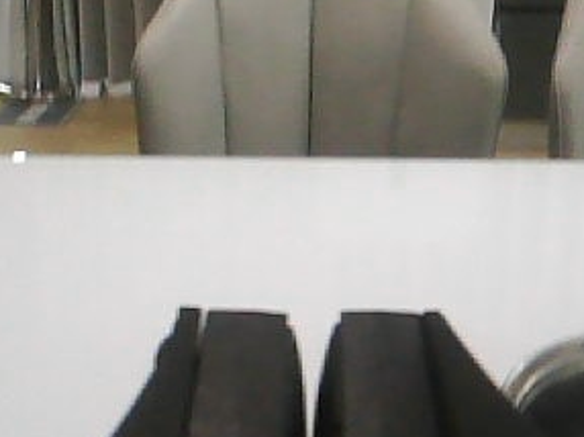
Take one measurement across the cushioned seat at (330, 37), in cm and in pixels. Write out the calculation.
Actual span ~ 44.5 cm
Edges: (144, 36), (495, 39)
Apparent span = sqrt((495 - 144)**2 + (39 - 36)**2) = 351 px
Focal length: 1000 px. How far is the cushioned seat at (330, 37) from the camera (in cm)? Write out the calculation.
Depth = focal length * actual span / apparent span = 1000 * 44.5 / 351 = 126.8 cm
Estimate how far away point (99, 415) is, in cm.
50.7
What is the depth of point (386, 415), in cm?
9.6
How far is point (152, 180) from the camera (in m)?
0.862
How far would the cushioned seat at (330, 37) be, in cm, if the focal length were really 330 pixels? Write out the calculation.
Depth = focal length * actual span / apparent span = 330 * 44.5 / 351 = 41.8 cm
